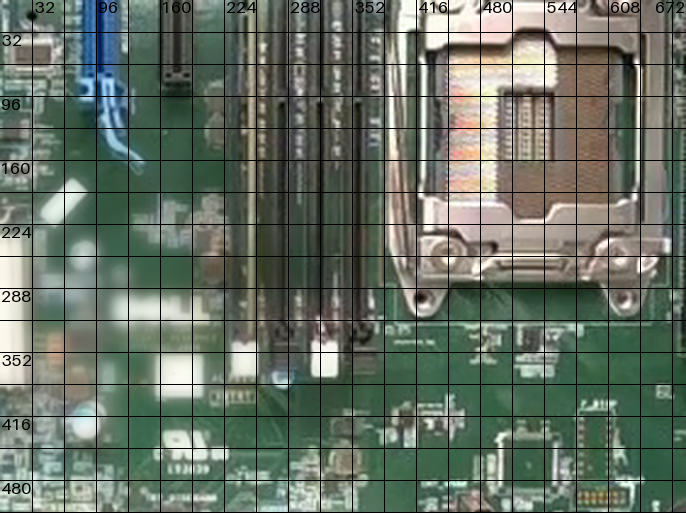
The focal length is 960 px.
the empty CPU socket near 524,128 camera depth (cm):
27.0
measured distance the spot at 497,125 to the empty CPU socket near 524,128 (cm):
0.7
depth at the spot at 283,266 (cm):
26.1
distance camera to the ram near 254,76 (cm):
25.8
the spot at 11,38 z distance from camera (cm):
25.4
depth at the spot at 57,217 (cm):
25.6
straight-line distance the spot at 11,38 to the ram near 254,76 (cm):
6.8
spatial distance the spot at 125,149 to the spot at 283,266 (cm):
5.3
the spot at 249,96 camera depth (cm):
25.8
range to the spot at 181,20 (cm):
25.6
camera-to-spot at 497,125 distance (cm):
26.9
